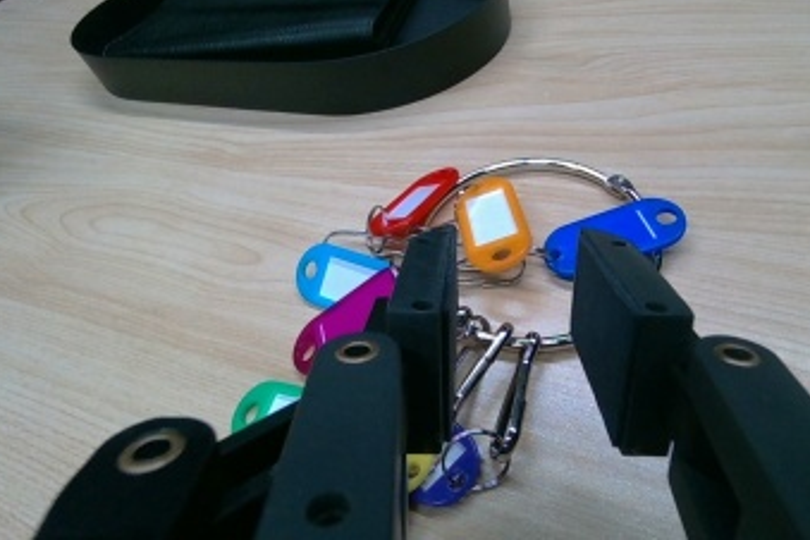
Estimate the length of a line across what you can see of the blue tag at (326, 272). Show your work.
True span ~ 2.7 cm
Opposite edges: (298, 291), (358, 251)
Span in the image = sqrt((358 - 298)**2 + (291 - 251)**2) = 72 px
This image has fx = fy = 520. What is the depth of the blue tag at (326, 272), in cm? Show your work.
Depth = focal length * true span / span in the image = 520 * 2.7 / 72 = 19.5 cm
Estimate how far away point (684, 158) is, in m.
0.20
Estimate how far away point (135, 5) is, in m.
0.38
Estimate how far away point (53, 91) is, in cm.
34.6
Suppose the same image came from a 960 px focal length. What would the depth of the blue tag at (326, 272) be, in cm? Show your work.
Depth = focal length * true span / span in the image = 960 * 2.7 / 72 = 36.0 cm
